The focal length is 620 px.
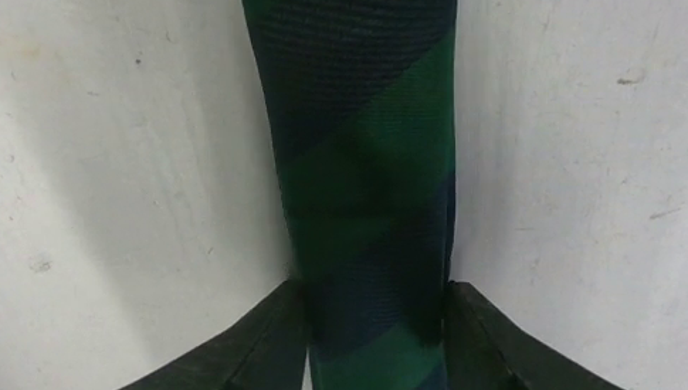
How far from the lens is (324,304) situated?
0.14 meters

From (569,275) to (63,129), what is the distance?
0.12 m

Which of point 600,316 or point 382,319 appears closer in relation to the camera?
point 382,319

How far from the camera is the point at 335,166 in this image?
0.12 m

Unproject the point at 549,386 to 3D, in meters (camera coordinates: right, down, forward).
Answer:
(0.027, 0.025, 0.079)

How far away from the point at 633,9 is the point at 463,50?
32 mm

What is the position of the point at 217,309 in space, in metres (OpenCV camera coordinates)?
(-0.031, 0.028, 0.153)

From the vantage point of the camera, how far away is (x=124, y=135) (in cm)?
12.3

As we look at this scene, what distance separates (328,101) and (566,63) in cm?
4.7

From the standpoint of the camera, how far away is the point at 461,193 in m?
0.13

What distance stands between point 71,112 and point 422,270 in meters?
0.08

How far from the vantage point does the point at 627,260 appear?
14.7 centimetres

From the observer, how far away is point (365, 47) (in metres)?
0.10

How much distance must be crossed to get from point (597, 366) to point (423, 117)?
0.11 metres

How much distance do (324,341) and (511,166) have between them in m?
0.06

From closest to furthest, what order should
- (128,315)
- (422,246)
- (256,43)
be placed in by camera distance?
(256,43)
(422,246)
(128,315)

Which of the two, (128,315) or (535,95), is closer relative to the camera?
(535,95)

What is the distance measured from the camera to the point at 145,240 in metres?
0.14

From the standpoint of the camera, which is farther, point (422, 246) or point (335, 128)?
point (422, 246)

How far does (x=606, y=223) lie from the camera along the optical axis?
140 mm

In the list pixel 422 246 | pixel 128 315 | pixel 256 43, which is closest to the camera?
pixel 256 43

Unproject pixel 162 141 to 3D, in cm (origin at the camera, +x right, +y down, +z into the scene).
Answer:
(-3.5, -1.0, 12.4)

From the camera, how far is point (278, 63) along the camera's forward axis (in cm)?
10.4
